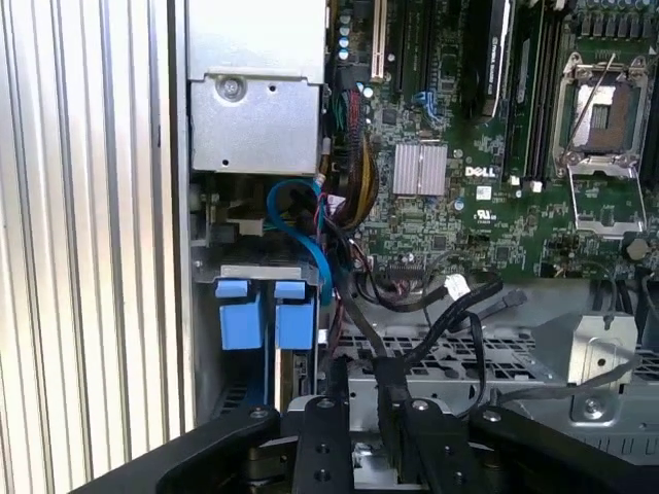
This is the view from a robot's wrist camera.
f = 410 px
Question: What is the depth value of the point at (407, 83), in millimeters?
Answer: Close to 334 millimeters.

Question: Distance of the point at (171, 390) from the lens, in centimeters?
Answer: Maybe 40.5 centimeters.

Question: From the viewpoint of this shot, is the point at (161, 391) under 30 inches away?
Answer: yep

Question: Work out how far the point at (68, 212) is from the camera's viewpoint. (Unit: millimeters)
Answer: Looks like 369 millimeters.

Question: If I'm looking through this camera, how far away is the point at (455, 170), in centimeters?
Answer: I'd say 34.9 centimeters.

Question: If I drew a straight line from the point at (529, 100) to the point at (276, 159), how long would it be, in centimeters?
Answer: I get 22.5 centimeters.

